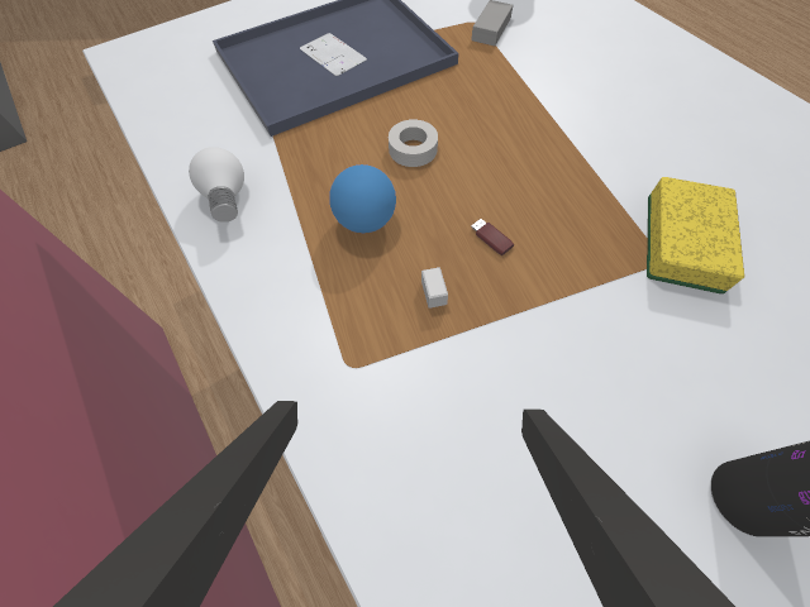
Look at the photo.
Seen from the wrist camera, the bulb near (218, 181) sits off the gripper axis vertically, at 4.1 inches up.
The lateral shift required before the jaws line up with the bulb near (218, 181) is 7.8 inches to the left.
Compared with the fingertips, the plug near (492, 237) sits off to the side by 3.2 inches to the right.
Relative to the jaws, the side-to-side position of the sponge near (694, 235) is 10.5 inches to the right.
Aiming the tool tip at the ball near (362, 199) without moving forward requires 1.9 inches to the left and 3.3 inches up.
In this image, the depth of the plug near (492, 237) is roughly 17.6 inches.
